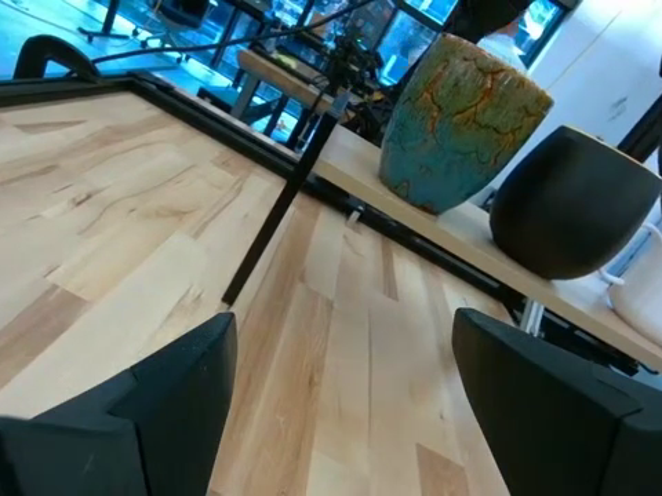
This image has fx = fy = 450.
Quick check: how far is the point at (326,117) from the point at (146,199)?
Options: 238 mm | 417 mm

238 mm

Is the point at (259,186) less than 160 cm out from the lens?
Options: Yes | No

Yes

